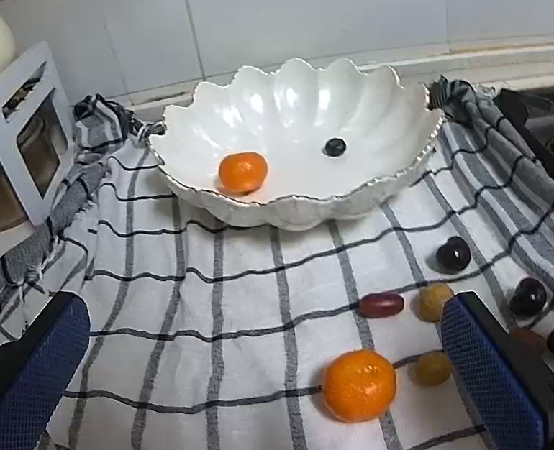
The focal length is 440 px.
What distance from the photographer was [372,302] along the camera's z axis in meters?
0.303

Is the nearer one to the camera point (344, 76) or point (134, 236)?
point (134, 236)

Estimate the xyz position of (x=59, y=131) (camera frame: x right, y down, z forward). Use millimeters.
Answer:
(-278, -114, 506)

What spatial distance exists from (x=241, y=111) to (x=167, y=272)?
8.88 inches

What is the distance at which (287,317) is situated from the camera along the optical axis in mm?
319

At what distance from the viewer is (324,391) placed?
0.803 feet

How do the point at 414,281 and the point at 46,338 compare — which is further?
the point at 414,281

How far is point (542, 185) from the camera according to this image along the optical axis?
327mm

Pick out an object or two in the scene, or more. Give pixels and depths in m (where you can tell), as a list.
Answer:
- checked cloth [198, 330]: 0.319 m
- white scalloped bowl [386, 114]: 0.469 m
- tangerine [242, 172]: 0.401 m
- grey rack [33, 129]
- red date [380, 305]: 0.302 m

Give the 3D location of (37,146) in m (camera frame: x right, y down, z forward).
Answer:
(-0.279, -0.085, 0.455)

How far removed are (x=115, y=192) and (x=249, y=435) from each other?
303mm

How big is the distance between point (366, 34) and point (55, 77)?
0.399m

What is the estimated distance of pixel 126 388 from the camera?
28.4 centimetres

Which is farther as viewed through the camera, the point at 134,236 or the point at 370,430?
the point at 134,236

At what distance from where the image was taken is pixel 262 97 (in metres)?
0.514

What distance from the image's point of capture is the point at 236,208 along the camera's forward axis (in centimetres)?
33.3

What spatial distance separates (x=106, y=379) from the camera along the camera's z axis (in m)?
0.289

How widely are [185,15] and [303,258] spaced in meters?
0.332
